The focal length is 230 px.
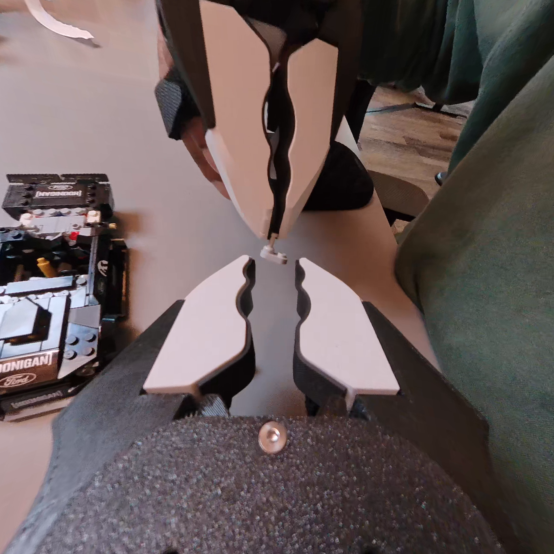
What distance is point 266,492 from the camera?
0.136ft

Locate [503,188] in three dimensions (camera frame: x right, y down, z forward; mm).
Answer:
(156, -61, 160)

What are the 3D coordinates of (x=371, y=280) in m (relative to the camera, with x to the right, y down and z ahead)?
(0.095, 0.004, 0.234)

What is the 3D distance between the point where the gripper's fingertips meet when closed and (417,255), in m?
0.153

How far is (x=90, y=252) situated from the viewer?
166 millimetres

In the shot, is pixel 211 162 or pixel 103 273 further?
pixel 103 273

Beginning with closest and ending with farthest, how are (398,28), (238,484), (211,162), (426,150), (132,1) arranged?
(238,484)
(211,162)
(398,28)
(132,1)
(426,150)

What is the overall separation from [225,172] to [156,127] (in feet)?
0.878

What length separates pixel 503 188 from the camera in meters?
0.159

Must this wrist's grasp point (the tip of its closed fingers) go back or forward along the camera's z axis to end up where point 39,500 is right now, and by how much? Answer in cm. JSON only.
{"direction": "back", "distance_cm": 10.0}

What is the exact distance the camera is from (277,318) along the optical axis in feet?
0.631

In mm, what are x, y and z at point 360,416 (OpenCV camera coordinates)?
(22, 36, 60)

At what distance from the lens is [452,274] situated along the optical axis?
0.614 feet

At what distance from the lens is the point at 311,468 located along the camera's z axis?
0.045 meters

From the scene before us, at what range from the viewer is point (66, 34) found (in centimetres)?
36.5

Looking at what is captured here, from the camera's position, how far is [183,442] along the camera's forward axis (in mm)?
48

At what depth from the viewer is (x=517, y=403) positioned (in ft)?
0.453

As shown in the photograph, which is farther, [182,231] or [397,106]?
[397,106]

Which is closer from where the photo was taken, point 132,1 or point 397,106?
point 132,1

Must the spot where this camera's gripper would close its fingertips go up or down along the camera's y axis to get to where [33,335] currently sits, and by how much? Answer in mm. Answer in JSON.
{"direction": "down", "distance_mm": 40}

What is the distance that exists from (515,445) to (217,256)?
0.790ft

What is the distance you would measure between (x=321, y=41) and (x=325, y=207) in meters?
0.171

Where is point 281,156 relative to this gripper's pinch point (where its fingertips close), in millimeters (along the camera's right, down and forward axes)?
(4, -52, -25)

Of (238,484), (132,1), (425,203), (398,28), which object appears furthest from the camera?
(132,1)

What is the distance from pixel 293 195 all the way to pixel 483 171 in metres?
0.158

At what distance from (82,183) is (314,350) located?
0.229m

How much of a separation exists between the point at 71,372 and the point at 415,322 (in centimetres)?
25.7
